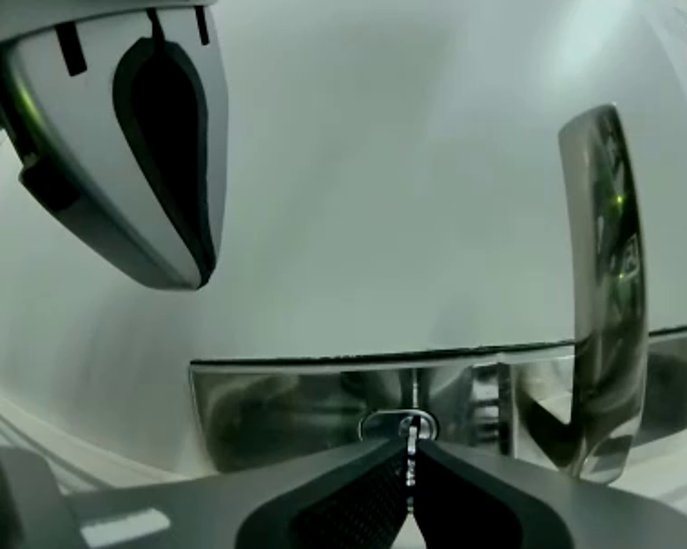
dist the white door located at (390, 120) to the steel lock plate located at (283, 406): 16.6cm
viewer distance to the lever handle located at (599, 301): 5.7cm
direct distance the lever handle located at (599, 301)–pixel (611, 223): 2.4cm
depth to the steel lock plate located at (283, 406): 13.5cm
